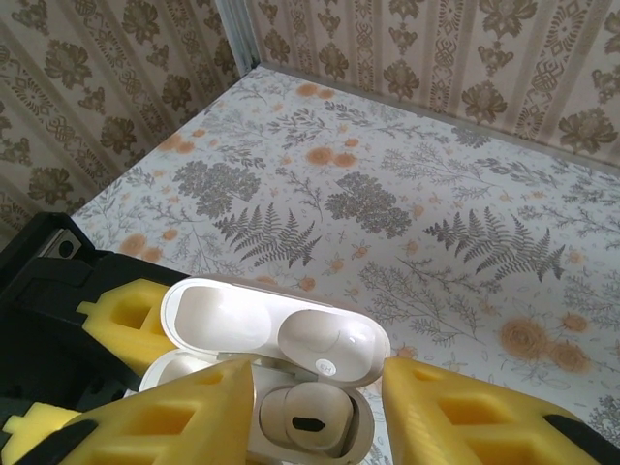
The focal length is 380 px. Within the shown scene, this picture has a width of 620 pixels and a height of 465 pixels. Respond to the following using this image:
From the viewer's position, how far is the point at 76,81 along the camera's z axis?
590mm

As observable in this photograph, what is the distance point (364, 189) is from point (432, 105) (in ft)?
0.734

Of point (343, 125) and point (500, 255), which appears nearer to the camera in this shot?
point (500, 255)

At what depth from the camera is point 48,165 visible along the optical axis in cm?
61.1

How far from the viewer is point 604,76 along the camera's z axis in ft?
1.474

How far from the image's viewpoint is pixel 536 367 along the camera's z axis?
0.366 metres

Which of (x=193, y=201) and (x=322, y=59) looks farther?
(x=322, y=59)

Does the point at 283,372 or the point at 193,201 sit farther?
the point at 193,201

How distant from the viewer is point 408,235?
18.81 inches

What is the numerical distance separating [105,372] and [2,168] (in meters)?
0.607

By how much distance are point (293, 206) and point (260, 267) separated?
10.4cm

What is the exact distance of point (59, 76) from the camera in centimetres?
57.0

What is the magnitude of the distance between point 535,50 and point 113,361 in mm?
568

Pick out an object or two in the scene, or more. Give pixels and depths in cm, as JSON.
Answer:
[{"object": "floral-patterned table", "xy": [407, 194], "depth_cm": 51.7}]

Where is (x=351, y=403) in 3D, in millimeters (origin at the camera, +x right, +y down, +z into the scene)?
(10, 44, 97)

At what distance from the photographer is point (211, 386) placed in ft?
0.252

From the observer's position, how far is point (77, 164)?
64.7 cm

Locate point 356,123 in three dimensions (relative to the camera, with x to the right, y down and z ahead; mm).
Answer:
(71, -178, 621)
